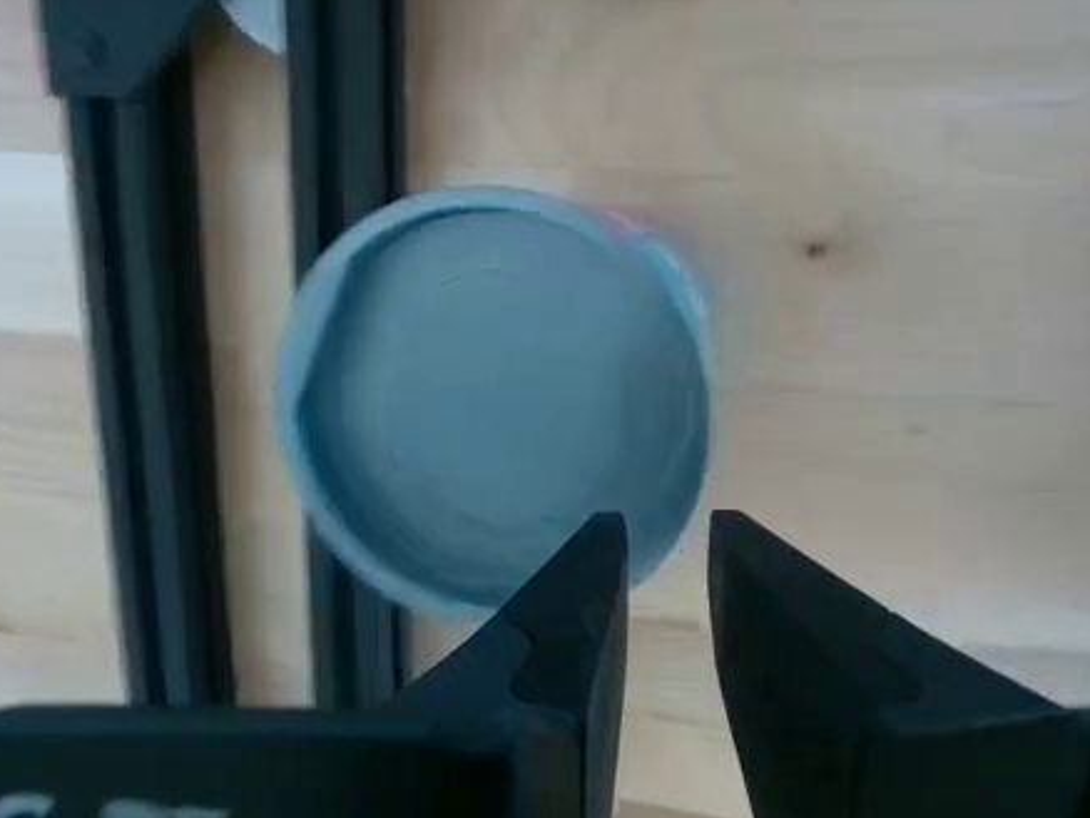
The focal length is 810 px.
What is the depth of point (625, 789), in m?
0.23
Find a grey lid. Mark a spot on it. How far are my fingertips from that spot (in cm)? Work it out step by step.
Where the fingertips would meet: at (662, 549), depth ≈ 11.0 cm
Grey lid: at (493, 386), depth ≈ 12.4 cm
Forward = object depth - fingertip depth = 12.4 - 11.0 = 1.4 cm
Right of the fingertips ≈ -2.4 cm
Down from the fingertips ≈ -2.2 cm
Straight-line distance = √(forward² + right² + down²) = √(1.4² + (-2.4)² + (-2.2)²) = 3.5 cm
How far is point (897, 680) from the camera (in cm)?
6.2
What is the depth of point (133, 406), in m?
0.20
